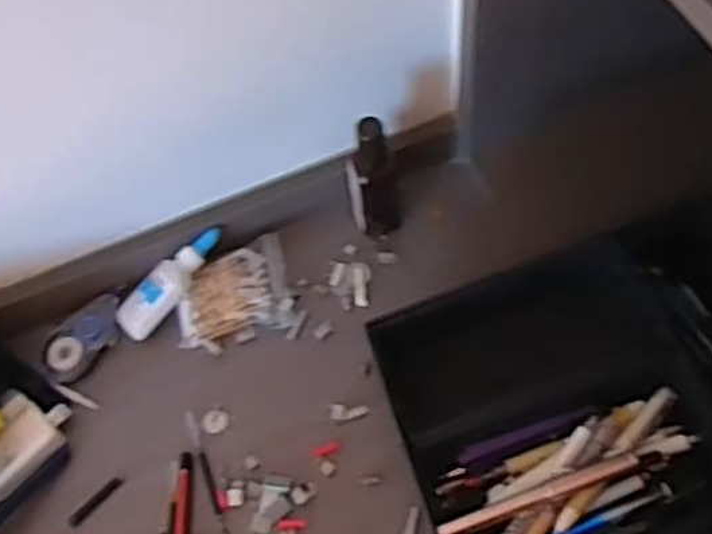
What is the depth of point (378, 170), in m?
0.70
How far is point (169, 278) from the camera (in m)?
0.72
